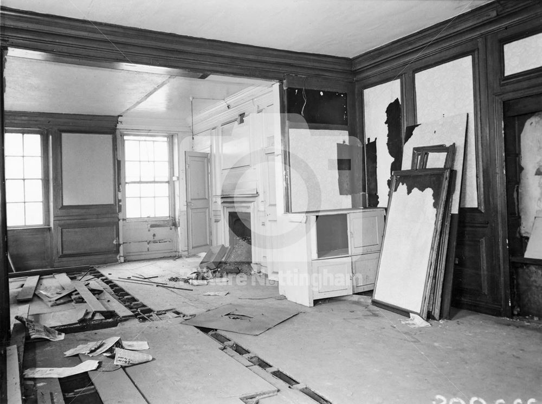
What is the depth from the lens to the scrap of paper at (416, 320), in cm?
406.2
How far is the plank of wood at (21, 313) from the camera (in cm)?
494.9
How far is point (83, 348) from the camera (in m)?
3.613
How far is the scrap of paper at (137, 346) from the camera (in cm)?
371.1
